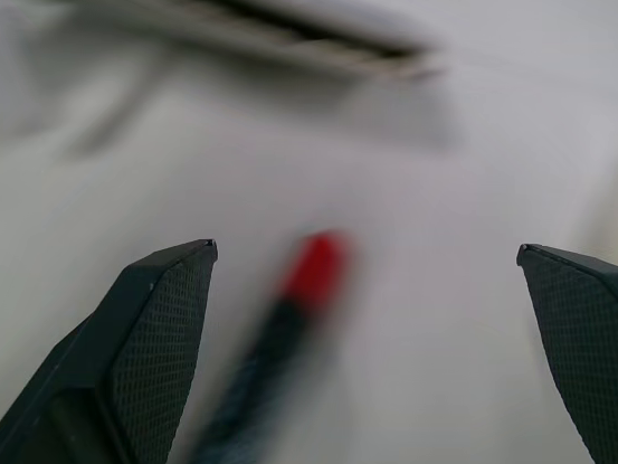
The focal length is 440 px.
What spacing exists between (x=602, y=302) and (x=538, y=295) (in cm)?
2.2

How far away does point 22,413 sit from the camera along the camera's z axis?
0.06 meters

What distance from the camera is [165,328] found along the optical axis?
0.07m

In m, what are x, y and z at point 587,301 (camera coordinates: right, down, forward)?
(0.049, 0.012, 0.075)

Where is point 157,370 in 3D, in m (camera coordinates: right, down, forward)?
(-0.024, 0.022, 0.070)

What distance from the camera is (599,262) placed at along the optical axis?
80 mm

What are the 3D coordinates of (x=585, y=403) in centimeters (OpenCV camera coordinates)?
(4.8, 3.0, 7.4)

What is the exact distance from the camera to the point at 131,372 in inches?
2.49

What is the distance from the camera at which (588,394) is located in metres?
0.07

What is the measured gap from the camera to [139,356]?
0.215ft

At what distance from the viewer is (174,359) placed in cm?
7.7

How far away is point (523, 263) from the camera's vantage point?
0.10 meters

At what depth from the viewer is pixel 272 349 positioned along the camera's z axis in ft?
0.46

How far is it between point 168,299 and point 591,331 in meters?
0.07
